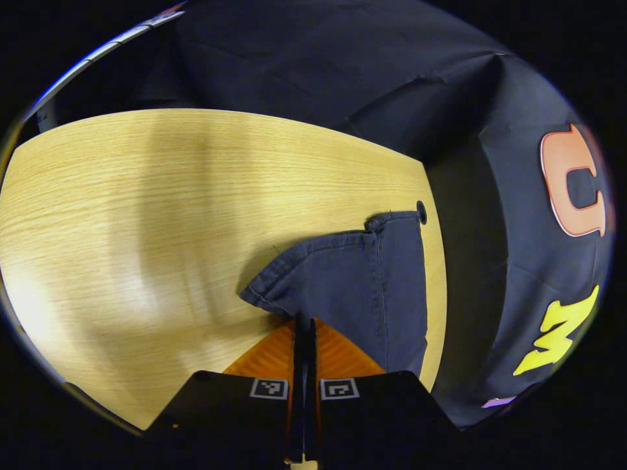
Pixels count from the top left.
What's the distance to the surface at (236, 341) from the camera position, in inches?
5.6 inches.
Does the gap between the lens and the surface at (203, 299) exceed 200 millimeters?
No.
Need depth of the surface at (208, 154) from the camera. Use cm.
14.9 centimeters.
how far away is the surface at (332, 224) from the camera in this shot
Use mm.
229 millimeters.
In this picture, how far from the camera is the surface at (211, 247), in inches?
5.7 inches.
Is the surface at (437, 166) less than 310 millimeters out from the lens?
No.
